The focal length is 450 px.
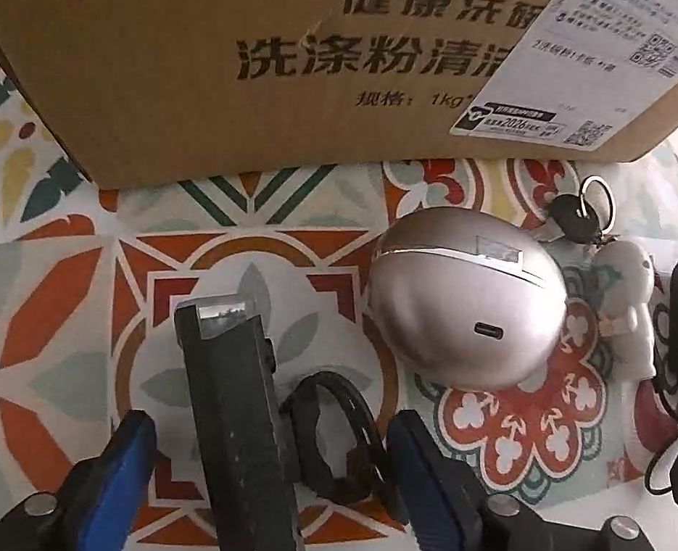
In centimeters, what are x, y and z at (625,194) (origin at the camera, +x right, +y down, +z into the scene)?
(13.6, -3.9, 17.7)

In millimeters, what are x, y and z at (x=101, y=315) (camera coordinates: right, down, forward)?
(-74, 12, 125)

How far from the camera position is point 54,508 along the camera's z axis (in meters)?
0.06

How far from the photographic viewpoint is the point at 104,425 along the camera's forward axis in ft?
0.38

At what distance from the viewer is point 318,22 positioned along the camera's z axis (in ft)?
0.28

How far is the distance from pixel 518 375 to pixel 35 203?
6.71 inches

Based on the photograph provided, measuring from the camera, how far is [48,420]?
0.368 ft

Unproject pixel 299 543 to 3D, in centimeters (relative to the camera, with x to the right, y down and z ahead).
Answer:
(-0.8, 6.4, 9.3)

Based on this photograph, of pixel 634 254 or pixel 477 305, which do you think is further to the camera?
pixel 634 254

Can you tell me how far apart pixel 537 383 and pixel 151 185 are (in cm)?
14.7

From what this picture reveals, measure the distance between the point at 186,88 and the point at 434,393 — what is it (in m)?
0.11

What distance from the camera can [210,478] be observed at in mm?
93

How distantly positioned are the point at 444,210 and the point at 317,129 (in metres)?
0.04

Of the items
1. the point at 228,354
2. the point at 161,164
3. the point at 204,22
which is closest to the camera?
the point at 204,22

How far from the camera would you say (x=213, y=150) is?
0.12 metres

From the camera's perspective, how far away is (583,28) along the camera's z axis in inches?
3.59

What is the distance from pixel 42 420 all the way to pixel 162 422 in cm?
4.1

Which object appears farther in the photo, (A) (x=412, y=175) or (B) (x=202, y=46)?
(A) (x=412, y=175)

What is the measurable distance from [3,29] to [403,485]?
0.14 m

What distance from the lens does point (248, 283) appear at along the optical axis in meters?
0.14

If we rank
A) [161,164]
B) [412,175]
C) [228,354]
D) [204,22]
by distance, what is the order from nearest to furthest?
1. [204,22]
2. [228,354]
3. [161,164]
4. [412,175]

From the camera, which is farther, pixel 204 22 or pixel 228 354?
pixel 228 354

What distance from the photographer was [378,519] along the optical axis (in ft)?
0.40
